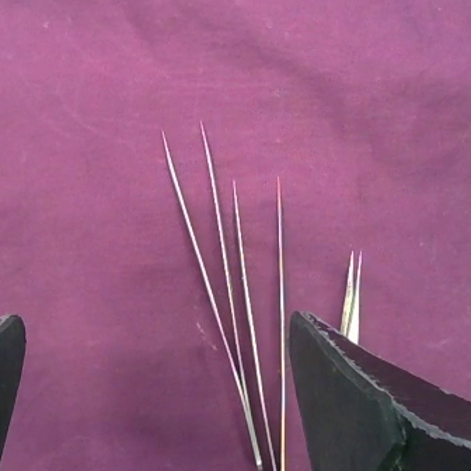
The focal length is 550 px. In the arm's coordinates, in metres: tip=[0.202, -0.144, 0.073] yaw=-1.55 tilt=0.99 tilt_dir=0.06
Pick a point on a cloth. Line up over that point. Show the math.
Cloth: at (410, 56)
Where the gripper would land: (172, 324)
Error right in the image ~ 0.093 m
Error up in the image ~ 0.104 m
Image right, in the arm's axes = (cos(yaw), sin(yaw)) = (cos(-1.55), sin(-1.55)) = (0.021, -1.000)
Image up, in the arm's axes = (-sin(yaw), cos(yaw)) = (1.000, 0.021)
Move = error right * image right + error up * image up = 0.093 * (0.021, -1.000) + 0.104 * (1.000, 0.021) = (0.106, -0.091) m
New position = tip + move = (0.202, -0.144) + (0.106, -0.091) = (0.308, -0.235) m
Distance to move = sqrt(0.106**2 + (-0.091)**2) = 0.140 m
Already lined up (within 0.02 m)? 0.140 >= 0.02, so no
